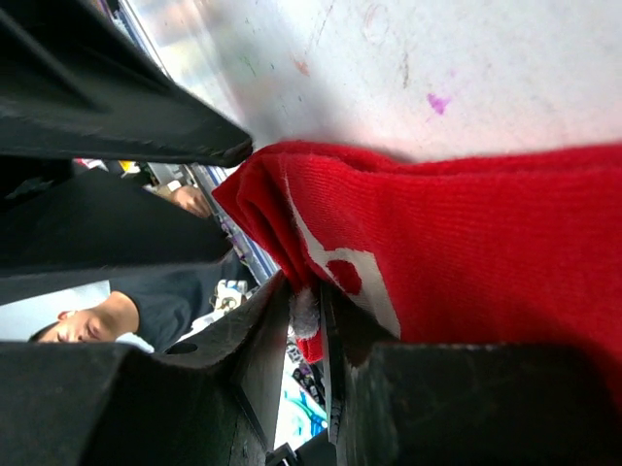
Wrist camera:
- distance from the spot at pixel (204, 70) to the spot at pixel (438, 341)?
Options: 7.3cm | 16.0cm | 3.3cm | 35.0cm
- 16.0cm
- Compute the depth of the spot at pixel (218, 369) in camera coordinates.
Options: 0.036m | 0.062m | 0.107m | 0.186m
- 0.062m
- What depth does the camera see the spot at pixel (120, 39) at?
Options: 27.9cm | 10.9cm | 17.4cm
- 10.9cm
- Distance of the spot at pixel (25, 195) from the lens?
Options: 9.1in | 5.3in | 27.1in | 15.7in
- 5.3in
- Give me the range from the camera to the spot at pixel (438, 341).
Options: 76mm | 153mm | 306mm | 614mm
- 76mm
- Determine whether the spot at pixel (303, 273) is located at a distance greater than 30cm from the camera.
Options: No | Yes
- No
